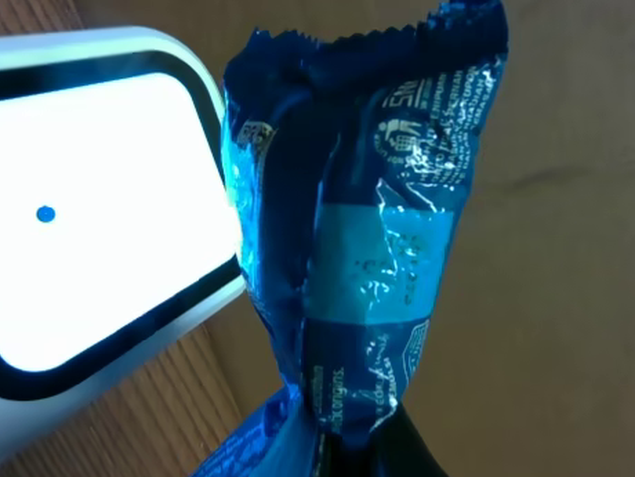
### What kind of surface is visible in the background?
The background shows a brown surface, with wood grain visible on the left side.

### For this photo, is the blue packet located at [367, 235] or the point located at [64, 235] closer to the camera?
The blue packet.

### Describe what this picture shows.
A shiny, crinkled blue packet with printed text is held up by a dark gripper, beside a white-framed device with a bright white panel, over a brown surface.

